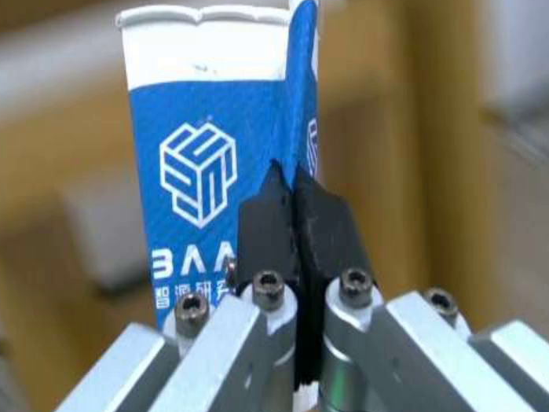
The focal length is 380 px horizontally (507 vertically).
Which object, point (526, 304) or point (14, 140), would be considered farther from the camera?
point (526, 304)

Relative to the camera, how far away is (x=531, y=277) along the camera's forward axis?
31.41 inches

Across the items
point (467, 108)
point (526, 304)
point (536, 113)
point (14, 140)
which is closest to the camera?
point (14, 140)

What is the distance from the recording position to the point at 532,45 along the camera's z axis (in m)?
1.371

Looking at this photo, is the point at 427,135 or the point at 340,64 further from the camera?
the point at 427,135

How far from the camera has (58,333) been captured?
21.72 inches

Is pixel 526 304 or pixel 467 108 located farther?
pixel 526 304

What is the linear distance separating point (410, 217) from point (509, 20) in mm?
1053

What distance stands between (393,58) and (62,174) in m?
0.448

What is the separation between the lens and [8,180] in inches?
16.91

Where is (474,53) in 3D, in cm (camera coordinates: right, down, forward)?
(27.5, -15.9, 53.1)

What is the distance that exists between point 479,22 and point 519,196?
2.195 feet

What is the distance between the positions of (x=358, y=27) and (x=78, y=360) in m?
0.565

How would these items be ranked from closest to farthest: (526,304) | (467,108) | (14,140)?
(14,140), (467,108), (526,304)

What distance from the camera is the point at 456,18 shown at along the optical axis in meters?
0.538

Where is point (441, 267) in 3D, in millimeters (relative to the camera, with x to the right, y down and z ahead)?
(301, 83, 709)

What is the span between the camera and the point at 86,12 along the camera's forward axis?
591mm

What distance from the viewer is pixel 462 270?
67.4cm

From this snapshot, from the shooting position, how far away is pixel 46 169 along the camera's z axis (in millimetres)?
439

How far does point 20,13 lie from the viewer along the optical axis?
0.560 meters

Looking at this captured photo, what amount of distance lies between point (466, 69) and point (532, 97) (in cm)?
110.4

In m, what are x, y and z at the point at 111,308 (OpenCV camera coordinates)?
(-0.322, 0.151, 0.737)

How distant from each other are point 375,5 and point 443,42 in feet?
0.440
